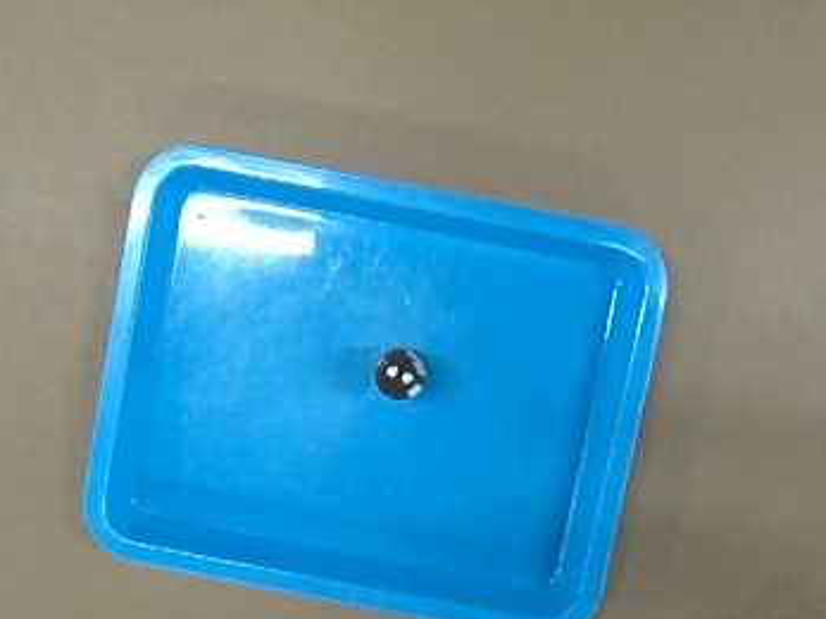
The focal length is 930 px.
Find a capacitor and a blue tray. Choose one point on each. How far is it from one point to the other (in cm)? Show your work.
Capacitor: at (401, 372), depth ≈ 54.8 cm
Blue tray: at (153, 482), depth ≈ 61.2 cm
Offset across the image ≈ 17.8 cm
Depth offset = 61.2 - 54.8 = 6.4 cm
Straight-line distance = √(offset across the image² + depth offset²) = √(17.8² + 6.4²) = 18.9 cm
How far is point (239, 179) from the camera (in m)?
0.574
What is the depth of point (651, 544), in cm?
61.4
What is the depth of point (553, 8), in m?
0.586
